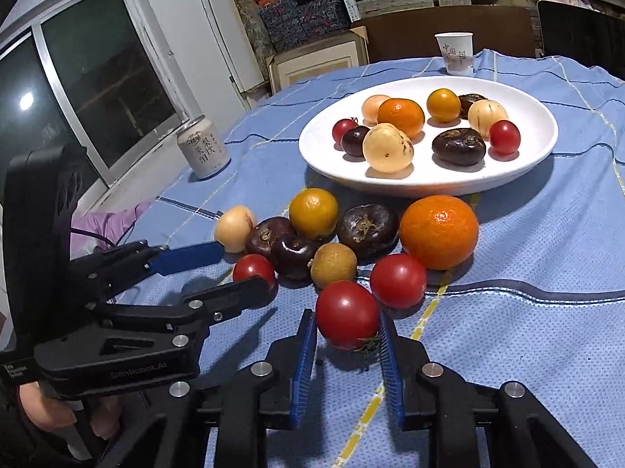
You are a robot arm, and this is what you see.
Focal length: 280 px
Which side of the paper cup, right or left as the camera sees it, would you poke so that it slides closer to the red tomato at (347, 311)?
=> Right.
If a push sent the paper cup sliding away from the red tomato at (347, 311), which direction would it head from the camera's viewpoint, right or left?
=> Right.
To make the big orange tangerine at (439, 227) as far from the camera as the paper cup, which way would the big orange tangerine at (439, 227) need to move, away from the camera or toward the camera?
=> Away from the camera.
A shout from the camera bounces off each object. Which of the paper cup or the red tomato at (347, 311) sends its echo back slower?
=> The paper cup.
